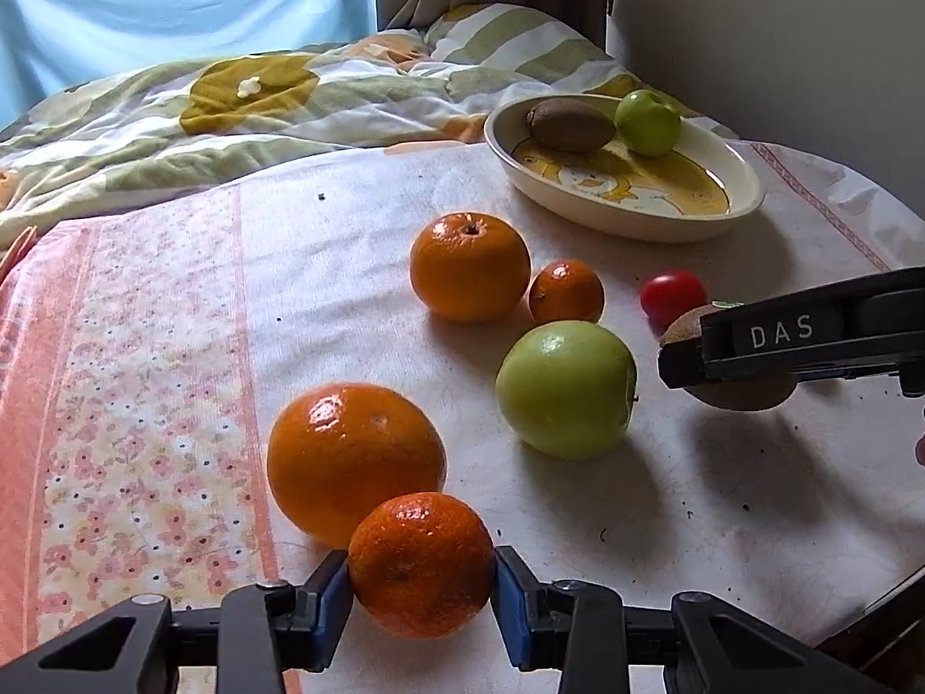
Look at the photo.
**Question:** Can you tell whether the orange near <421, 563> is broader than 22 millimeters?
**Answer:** yes

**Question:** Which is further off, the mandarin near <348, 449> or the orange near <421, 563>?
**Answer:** the mandarin

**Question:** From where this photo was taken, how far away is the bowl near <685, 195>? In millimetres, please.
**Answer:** 355 millimeters

